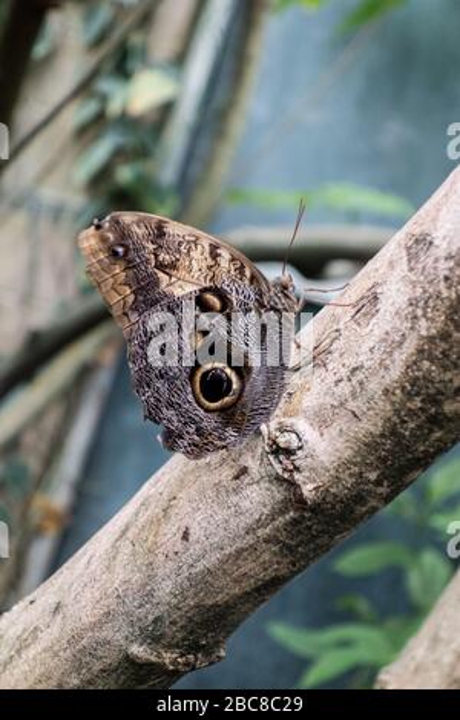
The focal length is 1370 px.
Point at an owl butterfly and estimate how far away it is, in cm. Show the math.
Location: (213, 304)
Edges: (121, 212), (253, 432)
Apparent span = sqrt((253 - 121)^2 + (432 - 212)^2) = 257 px
True span: about 8.4 cm
Distance = focal length * true span / apparent span = 1370 * 8.4 / 257 = 44.8 cm
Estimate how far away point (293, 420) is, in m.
0.375
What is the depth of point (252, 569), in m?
0.378
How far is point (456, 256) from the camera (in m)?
0.350
